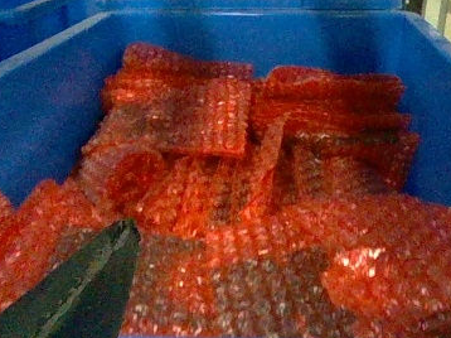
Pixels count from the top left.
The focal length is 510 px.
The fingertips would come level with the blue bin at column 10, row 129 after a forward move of 223 mm.
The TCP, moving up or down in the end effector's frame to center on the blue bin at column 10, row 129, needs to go 112 mm down.
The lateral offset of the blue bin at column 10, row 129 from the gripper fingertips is 211 mm to the left.
